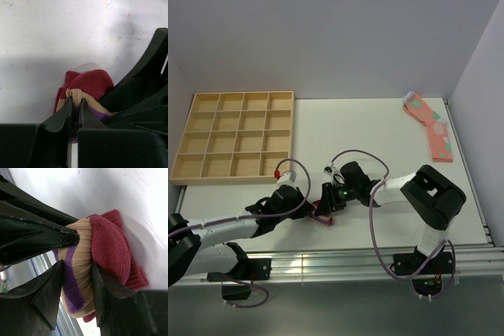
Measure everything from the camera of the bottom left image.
Tell me whether the socks at <106, 246> sits left of the fingers.
Options: No | Yes
No
